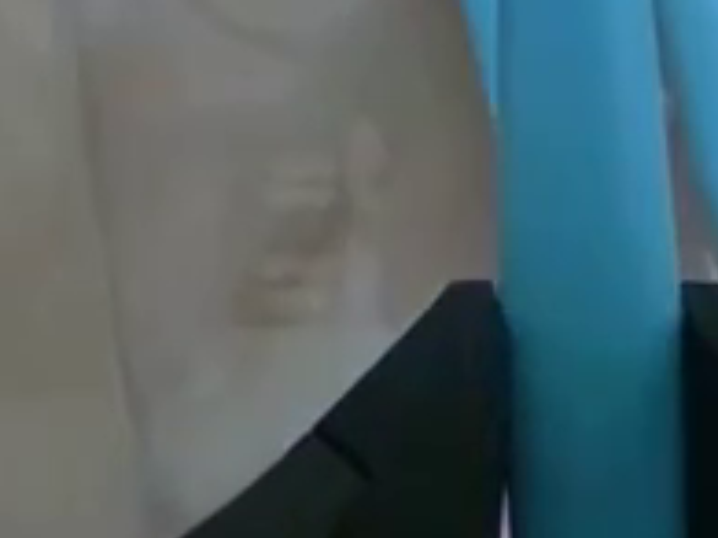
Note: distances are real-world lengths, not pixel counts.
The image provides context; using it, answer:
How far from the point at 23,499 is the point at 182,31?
0.08 m

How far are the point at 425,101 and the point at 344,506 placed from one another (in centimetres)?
12.2

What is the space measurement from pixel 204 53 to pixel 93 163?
25 mm

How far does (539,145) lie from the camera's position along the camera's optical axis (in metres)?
0.10

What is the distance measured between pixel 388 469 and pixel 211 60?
0.12 metres

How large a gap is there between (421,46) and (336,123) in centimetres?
1.8

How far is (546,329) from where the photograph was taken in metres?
0.09

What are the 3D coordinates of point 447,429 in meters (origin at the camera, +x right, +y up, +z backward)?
(0.006, -0.010, -0.076)

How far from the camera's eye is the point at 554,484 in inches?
3.58

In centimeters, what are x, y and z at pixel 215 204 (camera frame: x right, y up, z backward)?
(-2.2, 1.1, -18.9)

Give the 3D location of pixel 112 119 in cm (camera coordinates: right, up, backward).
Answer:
(-3.8, 2.4, -18.9)

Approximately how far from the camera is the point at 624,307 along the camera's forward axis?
3.61 inches

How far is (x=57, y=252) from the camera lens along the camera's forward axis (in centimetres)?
19.3

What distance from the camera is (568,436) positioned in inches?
3.59

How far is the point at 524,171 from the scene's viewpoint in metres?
0.10

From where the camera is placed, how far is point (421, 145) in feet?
0.60

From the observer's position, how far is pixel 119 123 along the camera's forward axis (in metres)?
0.19
